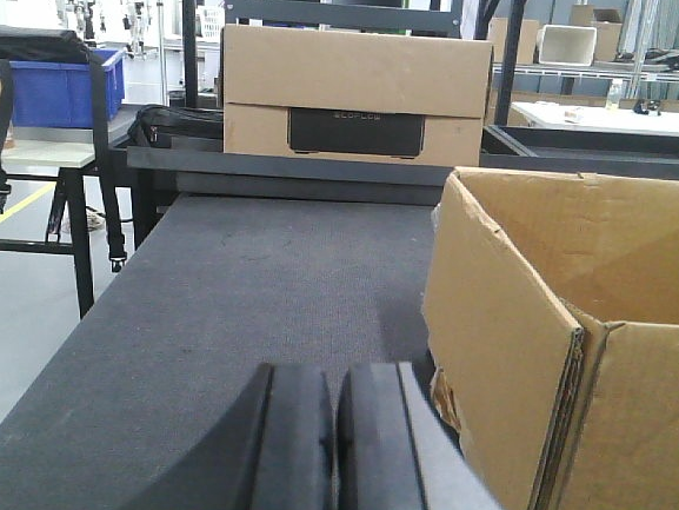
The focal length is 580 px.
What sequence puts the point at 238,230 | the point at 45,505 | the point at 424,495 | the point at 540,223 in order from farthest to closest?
the point at 238,230, the point at 540,223, the point at 45,505, the point at 424,495

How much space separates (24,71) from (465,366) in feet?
4.679

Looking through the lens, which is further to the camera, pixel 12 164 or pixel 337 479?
pixel 12 164

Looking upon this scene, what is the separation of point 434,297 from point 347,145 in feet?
1.884

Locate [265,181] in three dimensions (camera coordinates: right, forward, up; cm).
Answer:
(-14.1, 109.4, 13.9)

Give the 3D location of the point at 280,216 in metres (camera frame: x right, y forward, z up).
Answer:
(-0.104, 1.017, 0.069)

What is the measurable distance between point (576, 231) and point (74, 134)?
4.408 ft

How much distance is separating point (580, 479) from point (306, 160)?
0.836m

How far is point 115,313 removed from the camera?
2.190ft

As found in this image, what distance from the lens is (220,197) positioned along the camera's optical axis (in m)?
1.087

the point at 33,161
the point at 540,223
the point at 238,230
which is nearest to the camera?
the point at 540,223

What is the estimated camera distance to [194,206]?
102.7cm

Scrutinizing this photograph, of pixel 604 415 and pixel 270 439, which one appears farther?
pixel 604 415

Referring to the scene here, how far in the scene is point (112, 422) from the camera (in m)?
0.499

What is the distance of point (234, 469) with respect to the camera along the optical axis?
7.3 centimetres

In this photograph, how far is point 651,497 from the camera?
326 millimetres

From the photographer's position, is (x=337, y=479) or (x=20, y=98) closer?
(x=337, y=479)

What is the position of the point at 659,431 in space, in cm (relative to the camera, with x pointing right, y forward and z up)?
(16.5, 31.0, -9.1)

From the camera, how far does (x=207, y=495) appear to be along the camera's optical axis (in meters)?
0.068

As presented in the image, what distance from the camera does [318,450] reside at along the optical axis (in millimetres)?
78

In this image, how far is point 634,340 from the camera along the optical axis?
0.289 meters

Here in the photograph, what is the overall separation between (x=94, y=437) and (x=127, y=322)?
0.625ft

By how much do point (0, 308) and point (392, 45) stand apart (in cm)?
191.5
